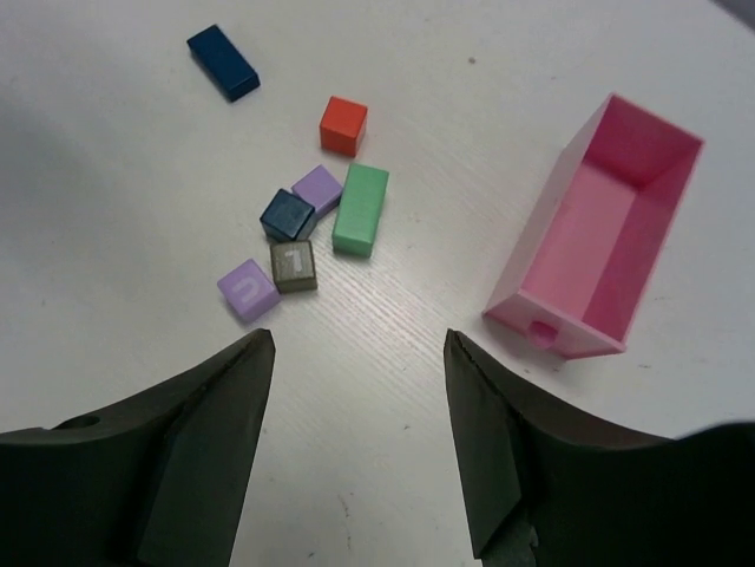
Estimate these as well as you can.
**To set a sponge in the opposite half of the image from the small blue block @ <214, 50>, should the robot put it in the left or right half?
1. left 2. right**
2

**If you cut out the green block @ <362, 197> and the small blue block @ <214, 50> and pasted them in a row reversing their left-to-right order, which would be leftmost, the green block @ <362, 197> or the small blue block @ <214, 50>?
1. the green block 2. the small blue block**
1

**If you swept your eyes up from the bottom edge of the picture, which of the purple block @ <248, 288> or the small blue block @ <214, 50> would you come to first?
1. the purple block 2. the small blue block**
1

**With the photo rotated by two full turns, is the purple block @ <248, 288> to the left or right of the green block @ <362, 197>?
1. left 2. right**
1

